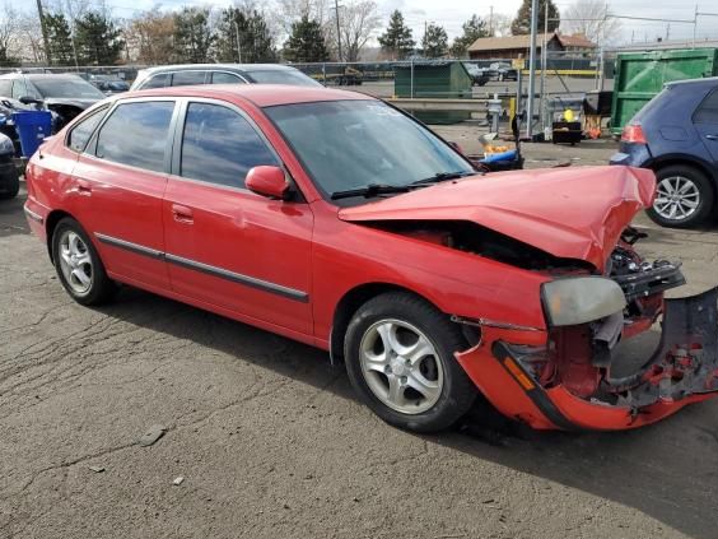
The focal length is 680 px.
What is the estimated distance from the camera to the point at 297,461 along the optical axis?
3181mm

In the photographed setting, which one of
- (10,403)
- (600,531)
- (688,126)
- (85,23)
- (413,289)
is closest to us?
(600,531)

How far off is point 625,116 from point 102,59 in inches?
2470

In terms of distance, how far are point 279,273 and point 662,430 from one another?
2135 millimetres

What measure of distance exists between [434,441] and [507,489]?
47 cm

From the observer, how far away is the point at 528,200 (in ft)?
10.6

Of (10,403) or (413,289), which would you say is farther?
(10,403)

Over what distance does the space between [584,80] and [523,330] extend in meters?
23.7

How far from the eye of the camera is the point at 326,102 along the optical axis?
431cm

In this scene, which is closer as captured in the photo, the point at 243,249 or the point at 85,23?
the point at 243,249

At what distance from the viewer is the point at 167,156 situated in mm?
4382

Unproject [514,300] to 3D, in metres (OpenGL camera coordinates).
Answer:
(0.66, -0.13, -2.89)

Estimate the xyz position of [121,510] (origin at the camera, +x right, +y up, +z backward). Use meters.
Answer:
(-1.01, -1.02, -2.85)

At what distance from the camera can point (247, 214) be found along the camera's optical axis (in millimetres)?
3821

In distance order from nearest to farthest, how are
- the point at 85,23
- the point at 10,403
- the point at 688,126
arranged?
the point at 10,403, the point at 688,126, the point at 85,23

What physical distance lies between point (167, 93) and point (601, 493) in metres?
3.59

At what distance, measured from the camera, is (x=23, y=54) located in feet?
258

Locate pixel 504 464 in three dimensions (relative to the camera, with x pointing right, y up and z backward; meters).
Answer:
(0.67, -0.90, -3.12)

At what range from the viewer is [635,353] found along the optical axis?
13.7 feet

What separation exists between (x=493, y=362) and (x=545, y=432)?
0.70 meters

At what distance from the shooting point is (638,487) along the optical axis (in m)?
2.93

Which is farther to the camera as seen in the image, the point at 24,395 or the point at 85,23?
the point at 85,23

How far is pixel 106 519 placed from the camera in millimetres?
2796
